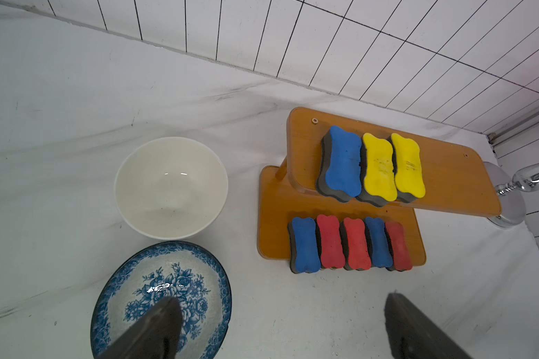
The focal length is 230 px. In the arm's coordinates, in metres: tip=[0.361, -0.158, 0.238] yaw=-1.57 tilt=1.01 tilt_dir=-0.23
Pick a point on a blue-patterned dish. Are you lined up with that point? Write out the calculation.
Blue-patterned dish: pixel (173, 268)
Going straight down, the gripper lands at: (217, 307)
Offset right in the image ≈ -0.051 m
Offset up in the image ≈ 0.037 m
Image right, in the arm's axes = (cos(yaw), sin(yaw)) = (cos(-1.57), sin(-1.57)) = (0.001, -1.000)
Image up, in the arm's axes = (-sin(yaw), cos(yaw)) = (1.000, 0.001)
Move = offset right × image right + offset up × image up = -0.051 × (0.001, -1.000) + 0.037 × (1.000, 0.001) = (0.037, 0.051) m
Target = tip + move = (0.361, -0.158) + (0.037, 0.051) = (0.398, -0.107) m
Length of the move = √(0.037² + 0.051²) = 0.063 m
Lined up (within 0.02 m)? 0.063 ≥ 0.02, so no
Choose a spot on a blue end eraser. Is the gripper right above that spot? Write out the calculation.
Blue end eraser: pixel (380, 256)
Going straight down, the gripper lands at: (217, 307)
Offset right in the image ≈ 0.227 m
Offset up in the image ≈ 0.061 m
Image right, in the arm's axes = (cos(yaw), sin(yaw)) = (cos(-1.57), sin(-1.57)) = (0.001, -1.000)
Image up, in the arm's axes = (-sin(yaw), cos(yaw)) = (1.000, 0.001)
Move = offset right × image right + offset up × image up = 0.227 × (0.001, -1.000) + 0.061 × (1.000, 0.001) = (0.061, -0.227) m
Target = tip + move = (0.361, -0.158) + (0.061, -0.227) = (0.422, -0.385) m
Length of the move = √(0.061² + (-0.227)²) = 0.235 m
Lined up (within 0.02 m)? 0.235 ≥ 0.02, so no
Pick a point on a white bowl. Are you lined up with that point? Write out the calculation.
White bowl: pixel (171, 182)
Going straight down, the gripper lands at: (217, 307)
Offset right in the image ≈ -0.074 m
Offset up in the image ≈ 0.140 m
Image right, in the arm's axes = (cos(yaw), sin(yaw)) = (cos(-1.57), sin(-1.57)) = (0.001, -1.000)
Image up, in the arm's axes = (-sin(yaw), cos(yaw)) = (1.000, 0.001)
Move = offset right × image right + offset up × image up = -0.074 × (0.001, -1.000) + 0.140 × (1.000, 0.001) = (0.140, 0.074) m
Target = tip + move = (0.361, -0.158) + (0.140, 0.074) = (0.501, -0.084) m
Length of the move = √(0.140² + 0.074²) = 0.158 m
Lined up (within 0.02 m)? 0.158 ≥ 0.02, so no
